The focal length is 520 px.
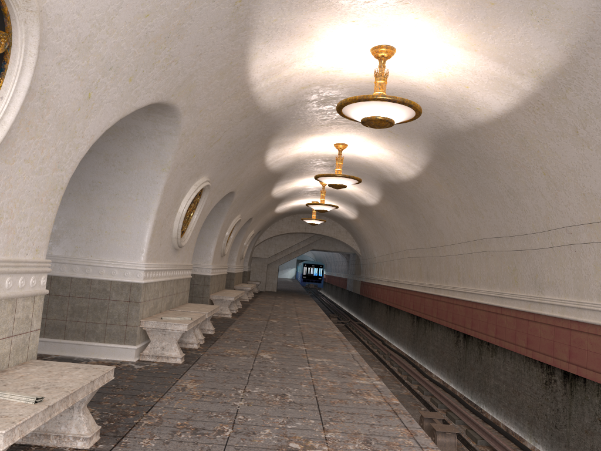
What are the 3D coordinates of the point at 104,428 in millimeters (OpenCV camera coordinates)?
(-1482, 1535, 3940)

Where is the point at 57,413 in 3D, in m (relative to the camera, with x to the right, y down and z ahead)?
(-1.33, 1.03, 2.85)

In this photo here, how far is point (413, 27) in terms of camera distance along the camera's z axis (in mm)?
5601

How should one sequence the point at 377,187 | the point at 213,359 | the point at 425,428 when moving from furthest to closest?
the point at 377,187
the point at 425,428
the point at 213,359

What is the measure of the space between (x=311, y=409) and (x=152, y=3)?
3.74 metres

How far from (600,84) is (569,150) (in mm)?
1229

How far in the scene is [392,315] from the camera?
1841 cm

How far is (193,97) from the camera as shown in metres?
5.48

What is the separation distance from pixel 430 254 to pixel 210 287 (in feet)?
18.5

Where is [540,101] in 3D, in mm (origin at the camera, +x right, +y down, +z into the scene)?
(2706, -1401, 5874)

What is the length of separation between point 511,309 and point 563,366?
179 centimetres

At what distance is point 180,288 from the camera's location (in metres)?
8.99

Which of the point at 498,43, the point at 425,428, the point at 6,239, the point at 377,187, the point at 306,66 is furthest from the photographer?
the point at 377,187

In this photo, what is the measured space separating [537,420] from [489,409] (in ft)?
5.84

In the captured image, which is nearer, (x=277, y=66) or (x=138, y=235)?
(x=277, y=66)

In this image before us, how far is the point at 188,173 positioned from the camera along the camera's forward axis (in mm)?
7236

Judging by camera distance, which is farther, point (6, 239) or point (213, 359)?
point (213, 359)

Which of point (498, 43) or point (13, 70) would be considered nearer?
point (13, 70)

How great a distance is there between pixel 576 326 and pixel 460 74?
355 centimetres

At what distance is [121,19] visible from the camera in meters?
3.47

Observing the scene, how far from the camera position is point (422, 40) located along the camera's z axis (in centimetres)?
586

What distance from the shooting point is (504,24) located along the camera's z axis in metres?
5.06

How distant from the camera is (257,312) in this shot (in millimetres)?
14539
